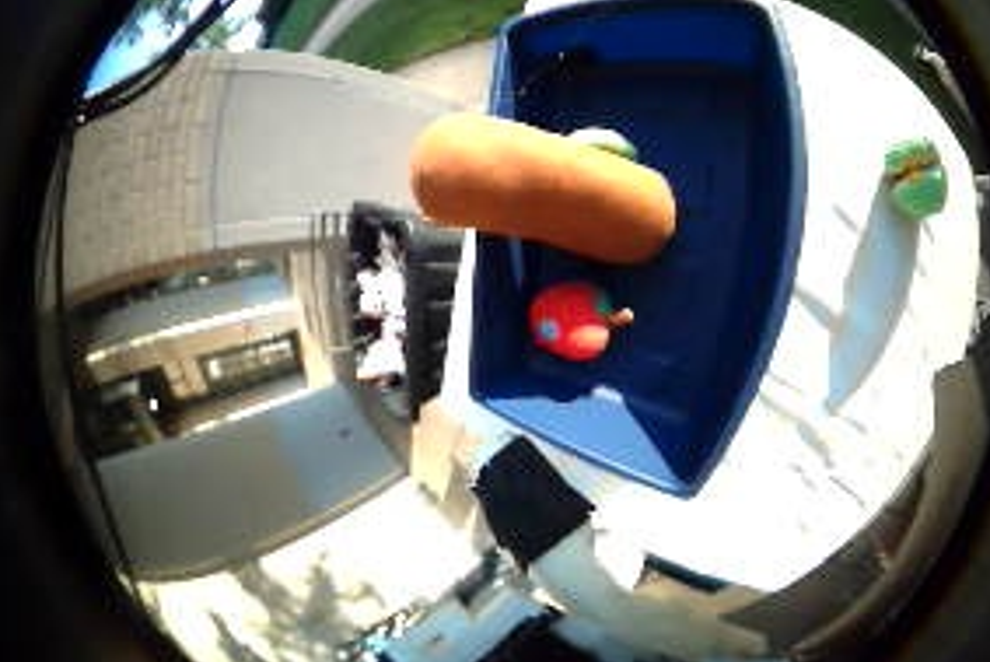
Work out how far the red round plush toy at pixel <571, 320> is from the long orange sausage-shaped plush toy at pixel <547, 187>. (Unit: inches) 4.6in
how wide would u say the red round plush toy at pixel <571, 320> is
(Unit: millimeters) 79mm
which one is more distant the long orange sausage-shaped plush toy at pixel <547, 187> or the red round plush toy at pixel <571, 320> The red round plush toy
